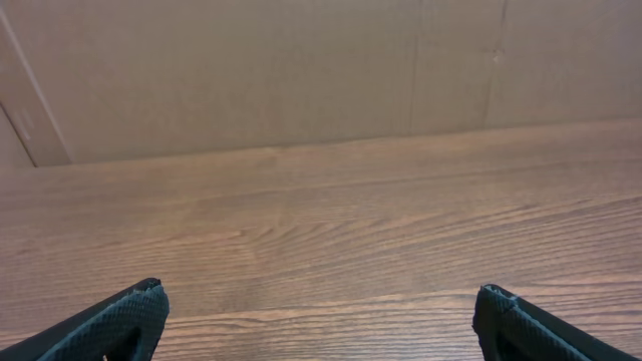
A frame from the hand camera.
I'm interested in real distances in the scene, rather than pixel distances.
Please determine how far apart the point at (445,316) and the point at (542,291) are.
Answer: 97 mm.
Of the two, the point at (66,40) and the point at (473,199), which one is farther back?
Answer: The point at (66,40).
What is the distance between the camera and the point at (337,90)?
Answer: 574 mm.
